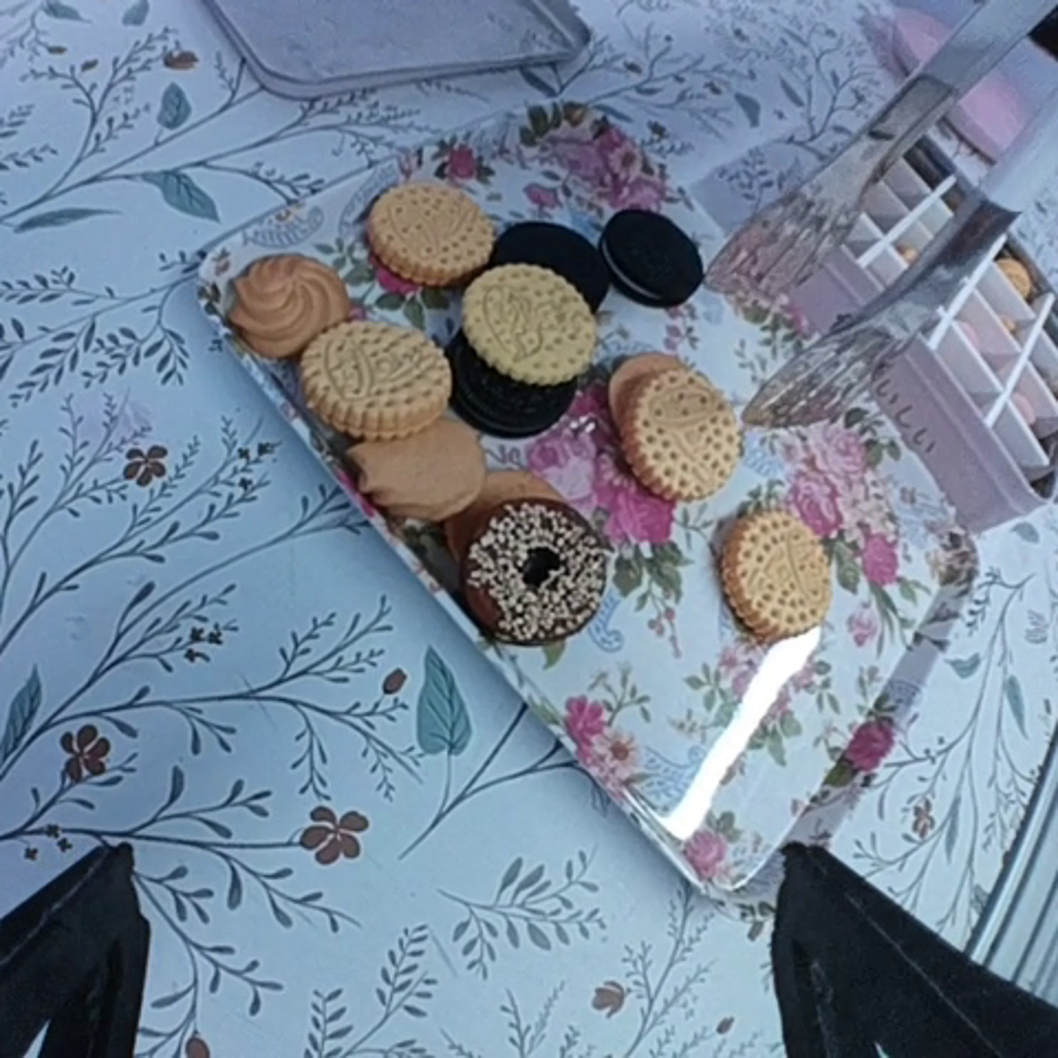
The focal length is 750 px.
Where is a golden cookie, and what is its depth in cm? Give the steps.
Position in the image: (378, 380)
Endpoints: (303, 381), (450, 381)
Span in the image = 450 − 303 = 147 px
Actual span ≈ 4.6 cm
Distance = focal length × actual span / span in the image = 750 × 4.6 / 147 = 23.5 cm
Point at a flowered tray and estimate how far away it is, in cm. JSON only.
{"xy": [715, 732], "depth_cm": 24.1}
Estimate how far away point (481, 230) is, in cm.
26.9
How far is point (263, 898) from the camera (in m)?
0.19
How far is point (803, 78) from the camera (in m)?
0.42
